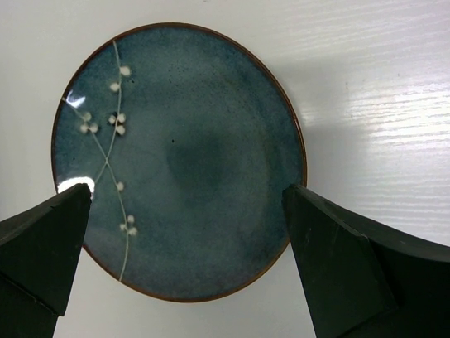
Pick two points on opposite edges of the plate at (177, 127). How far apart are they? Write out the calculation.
True size: about 20.8 cm
Edge pixels: (120, 34), (241, 288)
Size in the image = sqrt((241 - 120)^2 + (288 - 34)^2) = 281 px
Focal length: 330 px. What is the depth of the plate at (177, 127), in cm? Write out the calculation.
Depth = focal length * true size / size in the image = 330 * 20.8 / 281 = 24.4 cm
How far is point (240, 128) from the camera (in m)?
0.23
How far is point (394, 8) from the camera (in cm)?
20.2
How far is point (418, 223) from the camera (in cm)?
20.7
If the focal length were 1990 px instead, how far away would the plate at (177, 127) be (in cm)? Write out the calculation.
Depth = focal length * true size / size in the image = 1990 * 20.8 / 281 = 147.3 cm
